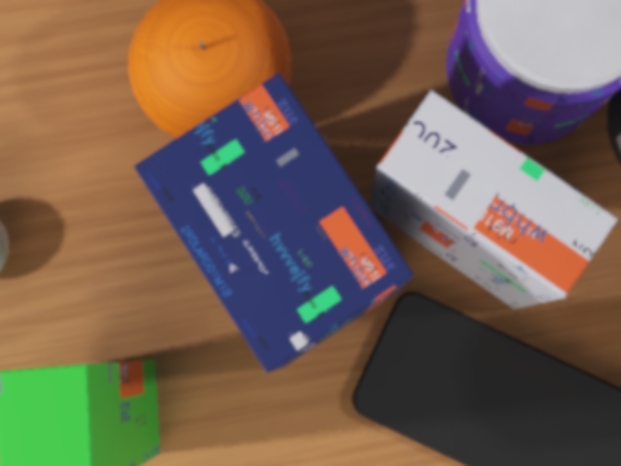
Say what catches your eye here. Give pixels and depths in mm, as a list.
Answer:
- jar [552, 26]: 584 mm

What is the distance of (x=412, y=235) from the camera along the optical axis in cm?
71.8

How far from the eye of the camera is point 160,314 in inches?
28.64

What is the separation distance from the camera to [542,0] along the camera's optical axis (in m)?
0.585

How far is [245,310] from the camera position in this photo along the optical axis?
558 mm

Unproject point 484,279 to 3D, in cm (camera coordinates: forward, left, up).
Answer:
(68.9, -8.6, -2.3)

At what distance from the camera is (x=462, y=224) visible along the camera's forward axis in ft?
1.847

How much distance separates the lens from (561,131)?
0.691m

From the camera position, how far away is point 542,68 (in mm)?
583

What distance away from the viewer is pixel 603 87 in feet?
1.963

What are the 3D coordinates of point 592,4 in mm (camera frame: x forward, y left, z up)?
(584, -120, 97)
